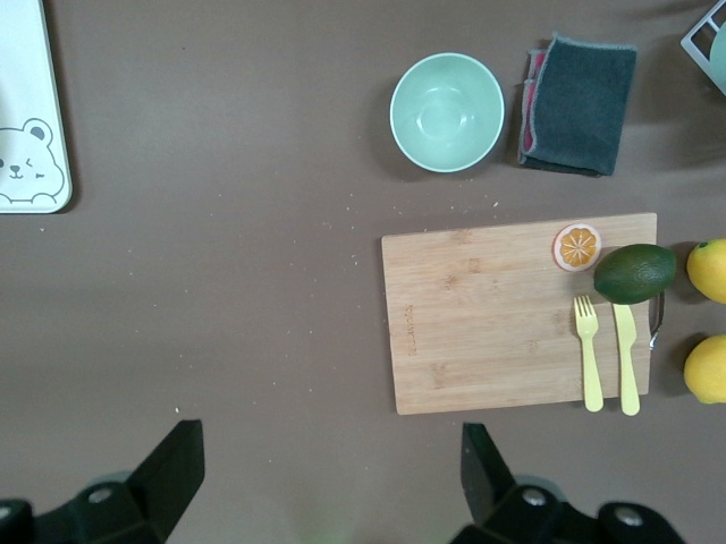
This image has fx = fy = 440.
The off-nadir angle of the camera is 12°.
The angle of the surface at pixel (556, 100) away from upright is 81°.
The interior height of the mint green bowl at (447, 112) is 3.9 cm.
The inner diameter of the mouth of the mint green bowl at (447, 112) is 10.7 cm.
